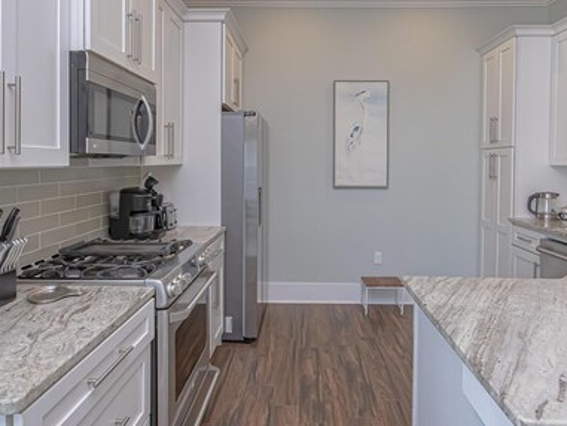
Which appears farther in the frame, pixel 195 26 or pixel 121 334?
pixel 195 26

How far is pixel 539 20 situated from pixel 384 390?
363 cm

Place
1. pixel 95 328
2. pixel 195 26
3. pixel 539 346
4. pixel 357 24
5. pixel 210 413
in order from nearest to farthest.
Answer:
pixel 539 346 → pixel 95 328 → pixel 210 413 → pixel 195 26 → pixel 357 24

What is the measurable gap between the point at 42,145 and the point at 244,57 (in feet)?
10.3

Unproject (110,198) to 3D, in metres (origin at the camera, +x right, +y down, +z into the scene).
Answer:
(-1.05, -0.09, 2.96)

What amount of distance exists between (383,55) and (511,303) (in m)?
3.43

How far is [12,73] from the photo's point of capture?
4.60 feet

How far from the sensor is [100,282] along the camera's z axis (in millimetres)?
1894

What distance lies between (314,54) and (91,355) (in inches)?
148

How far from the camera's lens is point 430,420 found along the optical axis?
1705 mm

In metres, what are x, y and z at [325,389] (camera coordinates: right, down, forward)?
(0.25, 1.04, 3.00)

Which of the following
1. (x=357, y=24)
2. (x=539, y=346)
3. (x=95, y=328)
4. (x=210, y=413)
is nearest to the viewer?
(x=539, y=346)

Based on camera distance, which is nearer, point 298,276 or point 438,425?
point 438,425

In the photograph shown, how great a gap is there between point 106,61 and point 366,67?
10.0 ft

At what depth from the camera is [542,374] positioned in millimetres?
1030

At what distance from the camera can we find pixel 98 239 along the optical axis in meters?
2.76

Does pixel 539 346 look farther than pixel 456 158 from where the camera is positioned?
No

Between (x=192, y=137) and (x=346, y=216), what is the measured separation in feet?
5.90

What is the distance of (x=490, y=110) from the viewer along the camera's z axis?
4219 millimetres

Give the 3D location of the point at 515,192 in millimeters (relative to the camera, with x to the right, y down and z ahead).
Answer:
(1844, -166, 3835)

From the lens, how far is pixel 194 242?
2869 millimetres

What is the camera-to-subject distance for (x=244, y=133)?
3509mm

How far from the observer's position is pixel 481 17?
4.40 meters
